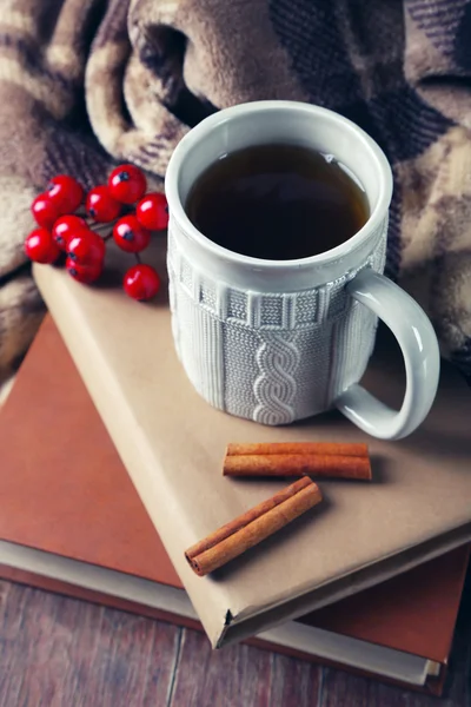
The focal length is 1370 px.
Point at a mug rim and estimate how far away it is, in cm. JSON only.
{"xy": [269, 107], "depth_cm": 57.0}
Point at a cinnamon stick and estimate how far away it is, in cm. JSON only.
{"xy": [298, 466], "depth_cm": 58.8}
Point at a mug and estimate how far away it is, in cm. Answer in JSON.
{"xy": [297, 301], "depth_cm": 53.0}
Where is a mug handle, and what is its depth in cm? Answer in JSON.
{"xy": [412, 354], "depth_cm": 52.7}
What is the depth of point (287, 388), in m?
0.57
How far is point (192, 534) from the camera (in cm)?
57.7
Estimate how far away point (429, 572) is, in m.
0.61
